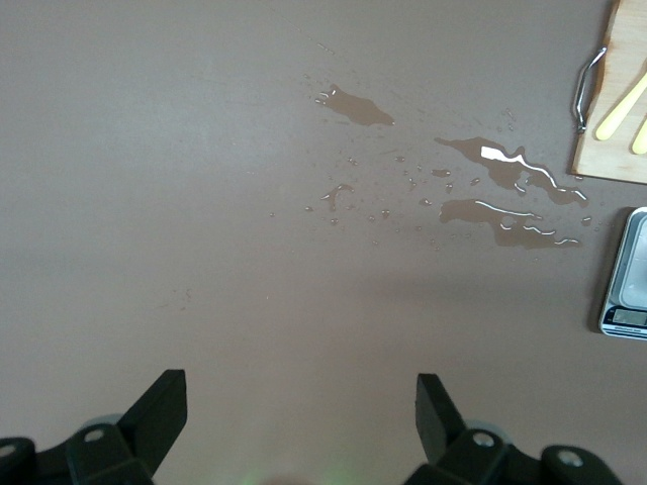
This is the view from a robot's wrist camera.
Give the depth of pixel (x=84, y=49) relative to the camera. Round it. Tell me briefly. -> Roughly 56 cm from the viewpoint.
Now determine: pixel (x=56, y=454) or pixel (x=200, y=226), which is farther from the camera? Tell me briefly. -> That's pixel (x=200, y=226).
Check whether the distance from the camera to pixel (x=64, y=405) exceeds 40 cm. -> Yes
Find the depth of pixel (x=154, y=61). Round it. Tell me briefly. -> 56 cm from the camera.
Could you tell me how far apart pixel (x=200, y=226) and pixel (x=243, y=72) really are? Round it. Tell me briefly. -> approx 24 cm
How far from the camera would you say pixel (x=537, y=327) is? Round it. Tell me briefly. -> About 63 cm from the camera.
